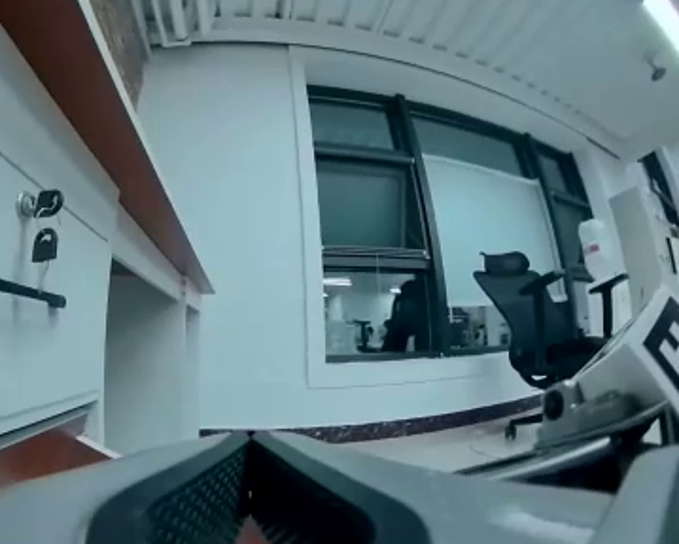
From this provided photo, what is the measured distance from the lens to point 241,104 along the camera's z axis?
167.5cm

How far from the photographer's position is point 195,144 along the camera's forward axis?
149.9 centimetres

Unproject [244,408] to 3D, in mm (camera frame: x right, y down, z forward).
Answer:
(-427, 666, 1227)

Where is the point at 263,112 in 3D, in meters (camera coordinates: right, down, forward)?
(-0.439, -1.058, 1.712)

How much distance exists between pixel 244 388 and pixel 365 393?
62.9cm

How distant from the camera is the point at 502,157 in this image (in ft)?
9.546

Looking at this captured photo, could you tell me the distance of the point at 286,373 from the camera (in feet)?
4.420

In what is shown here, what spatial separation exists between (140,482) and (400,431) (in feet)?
5.480

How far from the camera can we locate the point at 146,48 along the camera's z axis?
4.792ft

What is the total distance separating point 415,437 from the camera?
145.2 centimetres

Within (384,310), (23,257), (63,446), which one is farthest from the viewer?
(384,310)

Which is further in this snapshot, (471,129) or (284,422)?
(471,129)

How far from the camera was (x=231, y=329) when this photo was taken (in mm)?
1310

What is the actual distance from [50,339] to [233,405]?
49.02 inches

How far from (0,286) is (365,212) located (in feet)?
7.033

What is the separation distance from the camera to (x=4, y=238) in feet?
0.336

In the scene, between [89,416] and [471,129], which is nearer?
[89,416]
